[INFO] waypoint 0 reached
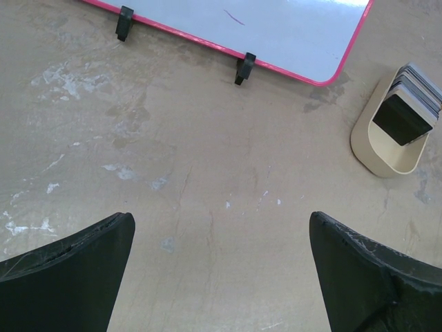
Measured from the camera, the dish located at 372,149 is 40 cm away.
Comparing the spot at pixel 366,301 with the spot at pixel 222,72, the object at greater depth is the spot at pixel 222,72.
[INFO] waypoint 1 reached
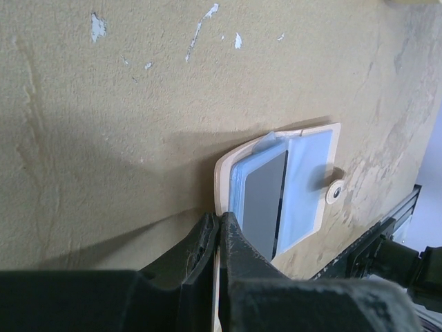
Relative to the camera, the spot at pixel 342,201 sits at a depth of 33 cm.
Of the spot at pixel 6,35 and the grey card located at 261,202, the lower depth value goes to the spot at pixel 6,35.
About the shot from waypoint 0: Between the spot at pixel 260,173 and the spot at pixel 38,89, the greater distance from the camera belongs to the spot at pixel 260,173.
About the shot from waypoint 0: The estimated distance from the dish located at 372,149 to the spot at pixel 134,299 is 35 cm.
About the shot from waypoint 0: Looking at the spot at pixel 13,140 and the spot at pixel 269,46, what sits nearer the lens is the spot at pixel 13,140.
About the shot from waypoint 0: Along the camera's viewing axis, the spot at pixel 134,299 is 31 cm out.
